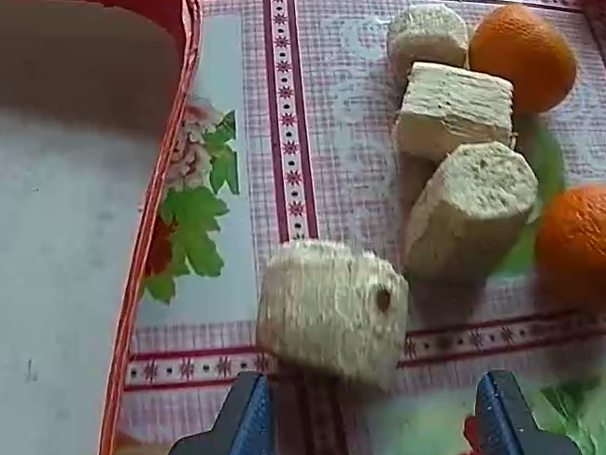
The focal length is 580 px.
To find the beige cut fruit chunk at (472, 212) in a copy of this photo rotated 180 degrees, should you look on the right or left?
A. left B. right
A.
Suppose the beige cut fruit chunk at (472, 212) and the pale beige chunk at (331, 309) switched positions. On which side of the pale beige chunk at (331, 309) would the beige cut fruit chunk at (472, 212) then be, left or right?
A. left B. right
A.
